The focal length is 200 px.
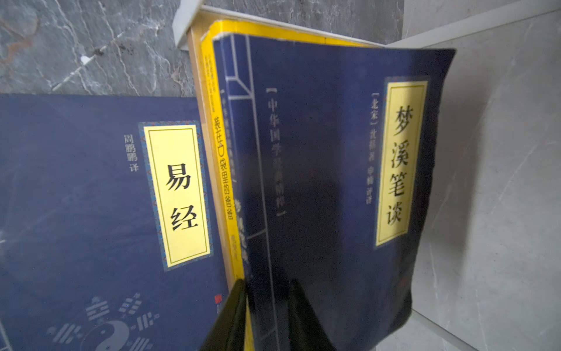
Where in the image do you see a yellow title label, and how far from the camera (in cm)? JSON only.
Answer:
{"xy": [400, 161], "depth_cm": 11.7}

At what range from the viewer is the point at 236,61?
6.5 cm

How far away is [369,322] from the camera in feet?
0.440

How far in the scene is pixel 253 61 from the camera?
2.67 inches

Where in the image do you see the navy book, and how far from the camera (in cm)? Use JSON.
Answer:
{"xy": [334, 182], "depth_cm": 9.7}

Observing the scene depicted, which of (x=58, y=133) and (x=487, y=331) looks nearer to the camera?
(x=58, y=133)

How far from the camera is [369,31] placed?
246 millimetres

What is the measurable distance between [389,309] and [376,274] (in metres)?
0.039

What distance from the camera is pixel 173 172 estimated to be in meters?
0.131

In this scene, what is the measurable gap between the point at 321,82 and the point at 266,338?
0.109 metres

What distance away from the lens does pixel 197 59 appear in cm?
10.9

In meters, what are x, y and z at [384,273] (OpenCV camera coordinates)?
(0.079, 0.062, 0.133)

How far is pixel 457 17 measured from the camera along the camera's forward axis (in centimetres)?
25.9

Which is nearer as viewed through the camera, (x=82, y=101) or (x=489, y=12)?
(x=82, y=101)

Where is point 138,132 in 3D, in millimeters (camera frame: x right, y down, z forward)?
(-78, -24, 118)

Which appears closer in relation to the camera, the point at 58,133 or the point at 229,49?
the point at 229,49

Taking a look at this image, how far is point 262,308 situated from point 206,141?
92mm

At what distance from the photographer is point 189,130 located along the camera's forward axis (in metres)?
0.131

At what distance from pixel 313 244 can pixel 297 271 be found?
0.014m
